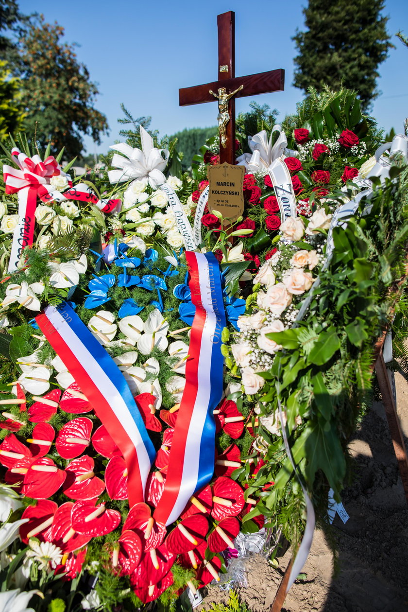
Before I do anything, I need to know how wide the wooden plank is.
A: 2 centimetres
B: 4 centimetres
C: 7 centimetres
C
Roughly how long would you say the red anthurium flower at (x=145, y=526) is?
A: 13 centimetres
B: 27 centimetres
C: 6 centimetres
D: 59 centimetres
A
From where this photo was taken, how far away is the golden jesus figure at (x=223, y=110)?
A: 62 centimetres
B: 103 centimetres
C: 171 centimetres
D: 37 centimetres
C
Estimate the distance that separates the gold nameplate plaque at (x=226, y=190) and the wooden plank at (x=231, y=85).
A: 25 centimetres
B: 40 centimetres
B
